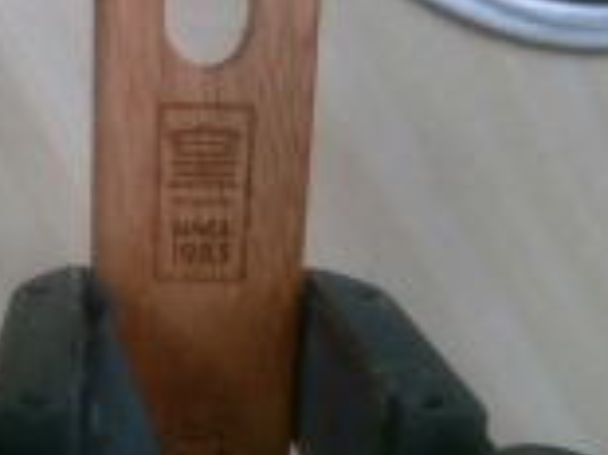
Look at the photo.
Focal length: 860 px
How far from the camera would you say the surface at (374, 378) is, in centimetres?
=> 8.2
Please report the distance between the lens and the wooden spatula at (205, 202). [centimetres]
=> 9.4
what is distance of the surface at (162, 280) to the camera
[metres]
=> 0.094
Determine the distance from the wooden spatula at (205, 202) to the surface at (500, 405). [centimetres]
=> 11.3
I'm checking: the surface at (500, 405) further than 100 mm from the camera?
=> yes
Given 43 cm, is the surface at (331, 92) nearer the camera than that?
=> yes
